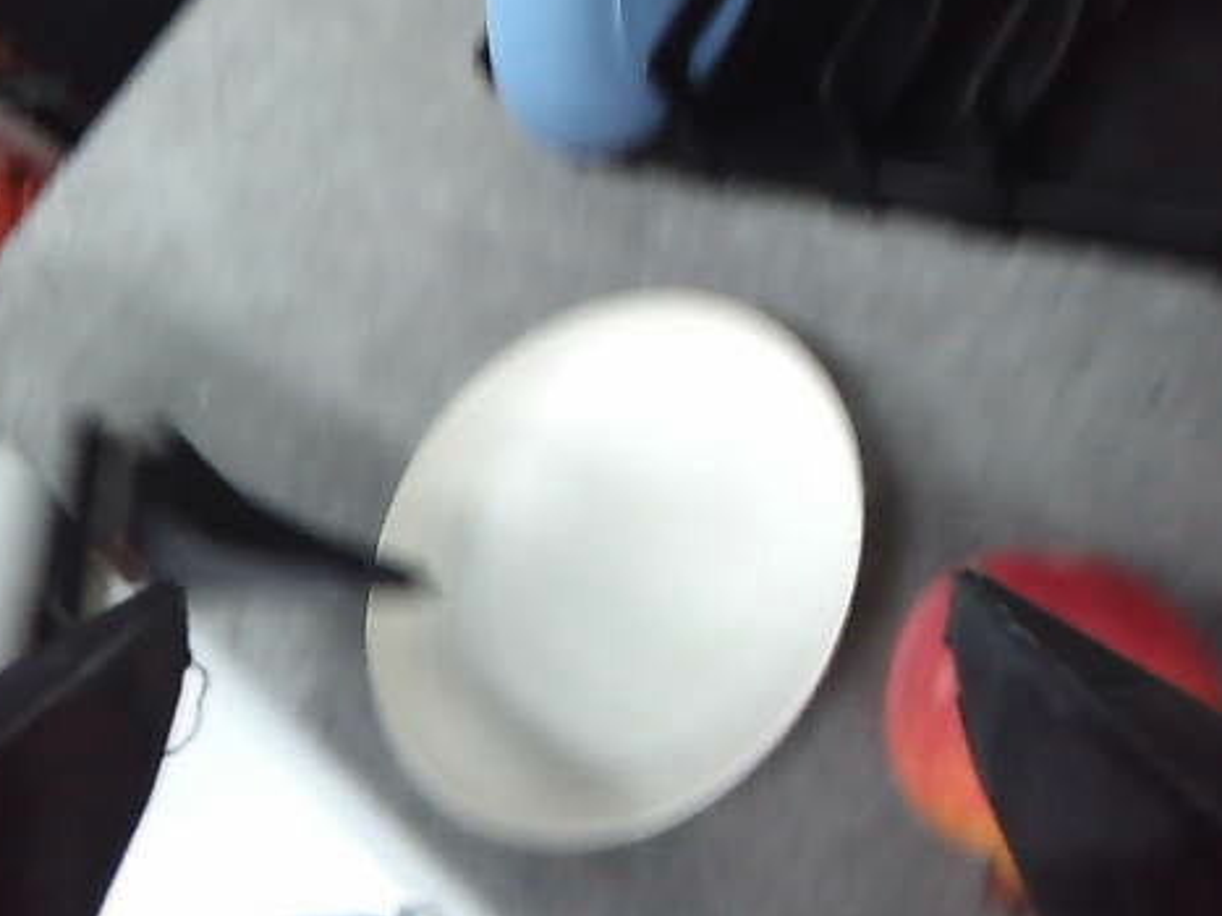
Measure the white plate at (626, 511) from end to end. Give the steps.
Real size ~ 20.0 cm
Edge pixels: (566, 847), (666, 291)
Apparent size = sqrt((666 - 566)**2 + (847 - 291)**2) = 565 px
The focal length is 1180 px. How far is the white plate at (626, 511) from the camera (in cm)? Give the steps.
Distance = focal length * real size / apparent size = 1180 * 20.0 / 565 = 41.8 cm
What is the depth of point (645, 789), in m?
0.378
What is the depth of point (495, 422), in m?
0.483
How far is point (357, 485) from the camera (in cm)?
53.5
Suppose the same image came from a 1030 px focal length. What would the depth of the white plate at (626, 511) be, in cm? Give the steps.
Distance = focal length * real size / apparent size = 1030 * 20.0 / 565 = 36.5 cm
